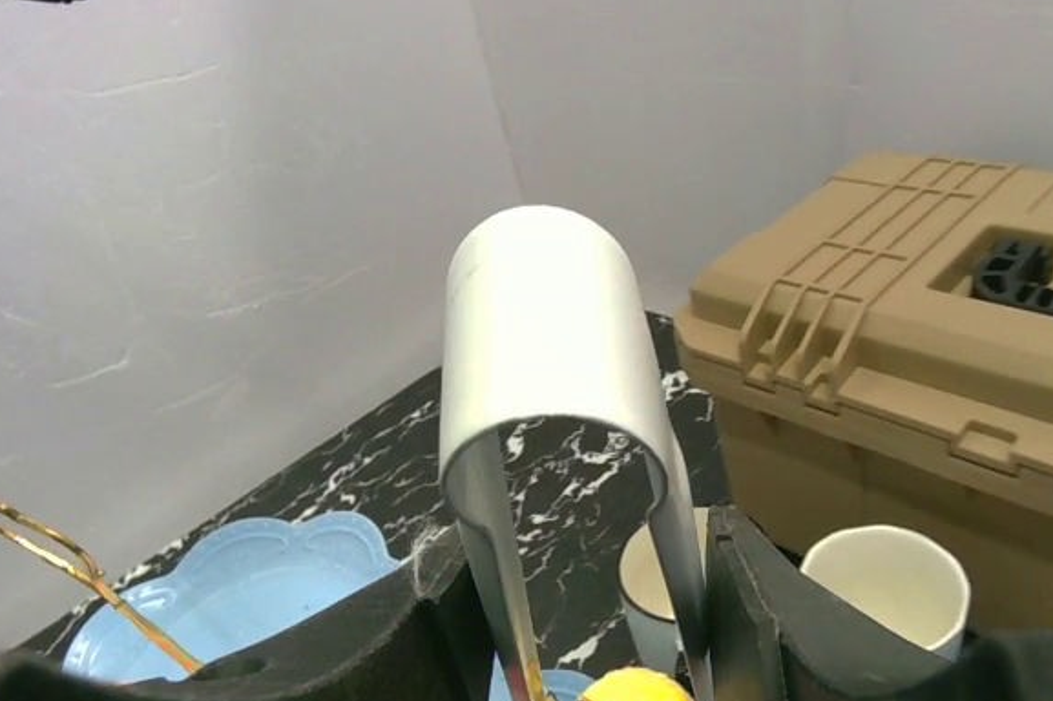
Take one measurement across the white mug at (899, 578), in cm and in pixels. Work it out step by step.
Physical size: about 7.7 cm
Edges: (830, 536), (966, 618)
Size in pixels = sqrt((966 - 830)^2 + (618 - 536)^2) = 159 px
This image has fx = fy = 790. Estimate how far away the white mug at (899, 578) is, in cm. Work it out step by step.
Distance = focal length * physical size / size in pixels = 790 * 7.7 / 159 = 38.3 cm
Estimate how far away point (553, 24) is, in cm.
75.6
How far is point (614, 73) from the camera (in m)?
0.746
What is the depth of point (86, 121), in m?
0.590
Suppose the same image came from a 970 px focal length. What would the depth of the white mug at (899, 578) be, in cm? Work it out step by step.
Distance = focal length * physical size / size in pixels = 970 * 7.7 / 159 = 47.0 cm
